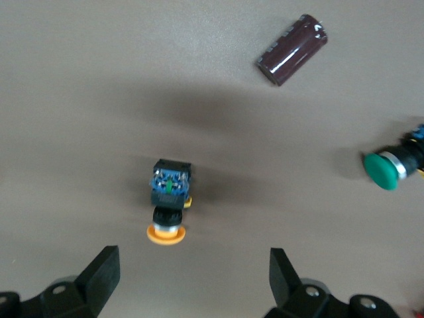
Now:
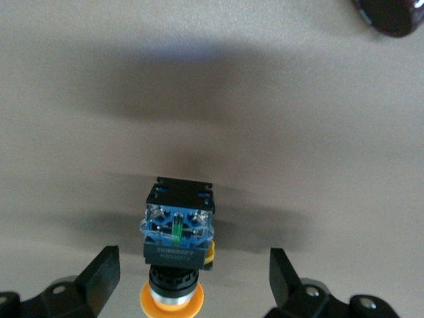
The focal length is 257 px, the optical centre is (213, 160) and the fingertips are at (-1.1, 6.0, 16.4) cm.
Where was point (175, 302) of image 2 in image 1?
[168, 229]
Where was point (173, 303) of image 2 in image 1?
[167, 230]
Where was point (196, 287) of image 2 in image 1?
[180, 225]
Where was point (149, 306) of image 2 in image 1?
[152, 234]
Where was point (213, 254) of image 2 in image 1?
[189, 202]
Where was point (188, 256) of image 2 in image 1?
[175, 200]
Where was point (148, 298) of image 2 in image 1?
[151, 229]
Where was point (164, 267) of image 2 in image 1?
[162, 207]
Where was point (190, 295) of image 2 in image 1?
[177, 228]
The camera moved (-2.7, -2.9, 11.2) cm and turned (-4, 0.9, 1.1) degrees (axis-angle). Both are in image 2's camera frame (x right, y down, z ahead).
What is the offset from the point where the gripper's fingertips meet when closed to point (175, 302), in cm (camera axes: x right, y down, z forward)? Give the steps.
In image 1: (168, 229)
Lens distortion: small
Corrected for the turn = (168, 229) rotated by (4, -0.9, -1.1) degrees = (166, 211)
Disparity in y = 211 - 302 = -91 px
Pixels from centre = 211 - 160 = 51 px
Depth = (focal length * move down - pixels from centre * move ahead) / disparity = (257 * (-2.9) - 51 * 11.2) / (-91) = (-745.3 - 571.2) / (-91) = -1316.5 / (-91) = 14.5 cm
Right of the camera = (x - centre x) * depth / focal length = (175 - 213) * 14.5 / 257 = -2.1 cm
Down from the camera = (y - centre y) * depth / focal length = (302 - 160) * 14.5 / 257 = 8.0 cm
From the fingertips = (right, down, depth) - fingertips = (-2.1, 8.0, 14.5) - (-1.1, 6.0, 16.4) = (-1.0, 2.0, -1.9) cm
Would the fingertips close on that exact spot? no
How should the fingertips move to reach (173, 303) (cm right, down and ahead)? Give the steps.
In image 1: (167, 230)
Lens distortion: small
Corrected for the turn = (167, 230) rotated by (4, -0.9, -1.1) degrees = (165, 212)
Disparity in y = 212 - 303 = -91 px
Pixels from centre = 212 - 160 = 52 px
Depth = (focal length * move down - pixels from centre * move ahead) / disparity = (257 * (-2.9) - 52 * 11.2) / (-91) = (-745.3 - 582.4) / (-91) = -1327.7 / (-91) = 14.6 cm
Right of the camera = (x - centre x) * depth / focal length = (173 - 213) * 14.6 / 257 = -2.3 cm
Down from the camera = (y - centre y) * depth / focal length = (303 - 160) * 14.6 / 257 = 8.1 cm
From the fingertips = (right, down, depth) - fingertips = (-2.3, 8.1, 14.6) - (-1.1, 6.0, 16.4) = (-1.2, 2.1, -1.8) cm
Would the fingertips close on that exact spot? no
